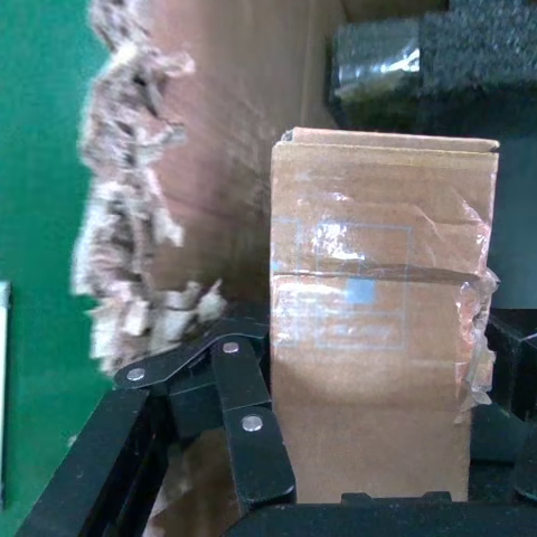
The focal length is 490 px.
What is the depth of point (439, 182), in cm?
12.2
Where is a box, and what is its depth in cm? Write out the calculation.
Pixel: (383, 196)
Edges: (271, 313), (483, 324)
Size in the image = √((483 - 271)² + (324 - 313)²) = 212 px
True size ≈ 5.6 cm
Depth = focal length · true size / size in the image = 490 · 5.6 / 212 = 12.9 cm
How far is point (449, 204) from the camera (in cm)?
12.3
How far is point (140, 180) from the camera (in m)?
0.130
